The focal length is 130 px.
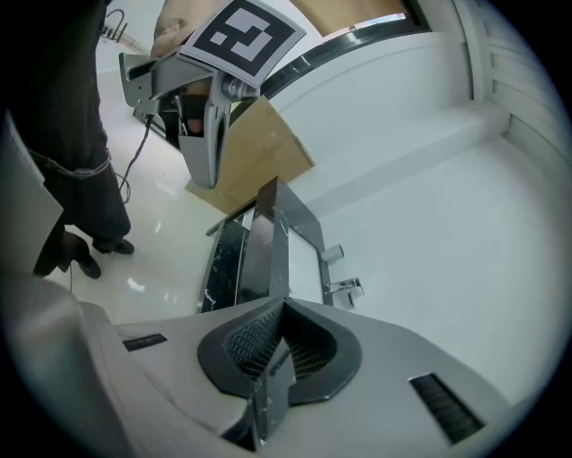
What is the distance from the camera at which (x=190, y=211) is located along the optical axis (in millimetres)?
1172

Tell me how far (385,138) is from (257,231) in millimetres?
1215

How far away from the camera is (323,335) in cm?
6.1

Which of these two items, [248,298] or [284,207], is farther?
[284,207]

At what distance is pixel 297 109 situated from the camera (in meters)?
0.826

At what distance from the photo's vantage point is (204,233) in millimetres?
1208

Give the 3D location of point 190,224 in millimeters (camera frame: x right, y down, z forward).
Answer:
(-913, -45, 1131)

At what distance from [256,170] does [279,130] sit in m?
0.403

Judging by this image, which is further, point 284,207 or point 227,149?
point 227,149

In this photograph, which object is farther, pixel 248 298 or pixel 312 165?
pixel 312 165

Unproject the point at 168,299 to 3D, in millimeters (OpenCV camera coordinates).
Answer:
(-878, 524, 744)

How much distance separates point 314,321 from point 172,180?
5.454ft

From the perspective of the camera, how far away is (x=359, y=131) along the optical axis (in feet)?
2.956

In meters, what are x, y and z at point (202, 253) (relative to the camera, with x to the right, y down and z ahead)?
(-0.773, 0.228, 1.115)

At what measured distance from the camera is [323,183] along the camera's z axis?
1034 mm

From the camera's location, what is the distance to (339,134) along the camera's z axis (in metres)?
0.949

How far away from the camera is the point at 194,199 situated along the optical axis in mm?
1247

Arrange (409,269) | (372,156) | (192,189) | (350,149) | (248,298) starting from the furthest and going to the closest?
(192,189)
(350,149)
(372,156)
(409,269)
(248,298)

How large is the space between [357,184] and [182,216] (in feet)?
4.998

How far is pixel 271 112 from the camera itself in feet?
2.694

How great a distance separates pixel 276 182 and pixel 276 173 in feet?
1.606

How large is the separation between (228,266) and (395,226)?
1.162 meters

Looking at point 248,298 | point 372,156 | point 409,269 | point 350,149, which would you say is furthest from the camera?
point 350,149
